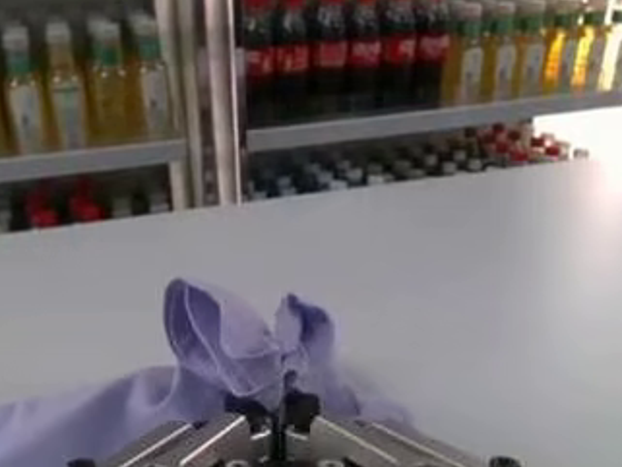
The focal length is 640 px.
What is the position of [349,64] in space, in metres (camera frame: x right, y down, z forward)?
(0.067, -0.308, 1.194)

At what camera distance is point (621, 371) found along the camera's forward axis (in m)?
0.389

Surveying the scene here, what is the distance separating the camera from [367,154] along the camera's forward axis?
4.950 feet

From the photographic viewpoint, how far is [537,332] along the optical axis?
1.392ft

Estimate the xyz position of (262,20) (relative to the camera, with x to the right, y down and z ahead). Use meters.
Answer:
(-0.085, -0.363, 1.096)

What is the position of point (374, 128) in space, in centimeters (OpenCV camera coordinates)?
(11.5, -19.5, 122.5)

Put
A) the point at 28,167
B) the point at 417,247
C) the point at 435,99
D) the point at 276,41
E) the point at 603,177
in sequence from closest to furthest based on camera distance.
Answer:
1. the point at 417,247
2. the point at 603,177
3. the point at 28,167
4. the point at 276,41
5. the point at 435,99

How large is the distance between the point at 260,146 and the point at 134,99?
23.6 cm

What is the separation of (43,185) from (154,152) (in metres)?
0.282

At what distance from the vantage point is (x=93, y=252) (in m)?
0.509

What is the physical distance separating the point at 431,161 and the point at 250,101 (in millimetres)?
485

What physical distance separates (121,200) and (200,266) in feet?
2.594

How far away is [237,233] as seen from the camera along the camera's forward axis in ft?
1.806

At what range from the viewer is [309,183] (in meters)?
1.325

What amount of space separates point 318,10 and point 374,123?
226 mm

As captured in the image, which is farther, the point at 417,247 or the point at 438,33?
the point at 438,33

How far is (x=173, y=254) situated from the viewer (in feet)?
1.682

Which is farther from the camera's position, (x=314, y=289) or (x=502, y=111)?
(x=502, y=111)

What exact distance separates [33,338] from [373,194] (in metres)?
0.356

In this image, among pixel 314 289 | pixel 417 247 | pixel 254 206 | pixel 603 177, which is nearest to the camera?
pixel 314 289

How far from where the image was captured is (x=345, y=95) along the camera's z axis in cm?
121.7

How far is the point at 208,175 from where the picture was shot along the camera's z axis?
105.1cm

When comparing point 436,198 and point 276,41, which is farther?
point 276,41
